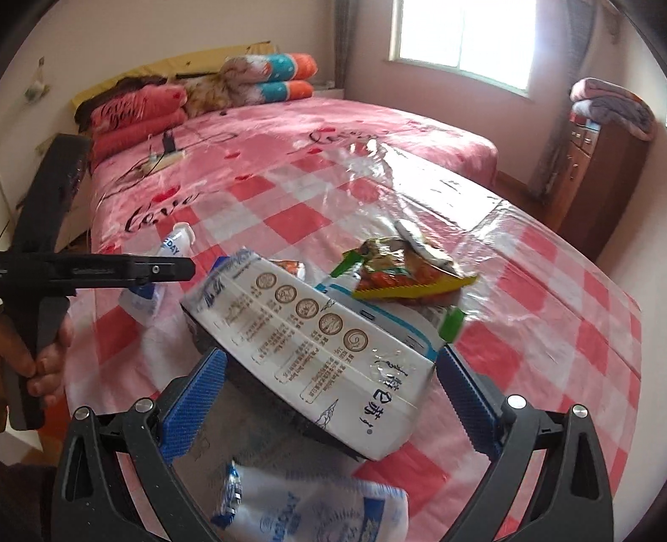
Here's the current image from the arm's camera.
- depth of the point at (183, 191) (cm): 57.0
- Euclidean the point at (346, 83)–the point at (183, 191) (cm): 274.0
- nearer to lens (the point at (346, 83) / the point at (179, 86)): point at (179, 86)
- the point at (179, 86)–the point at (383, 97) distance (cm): 200.9
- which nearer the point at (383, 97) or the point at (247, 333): point at (247, 333)
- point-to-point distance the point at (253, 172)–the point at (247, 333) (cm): 59.7
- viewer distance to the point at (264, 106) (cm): 146.3
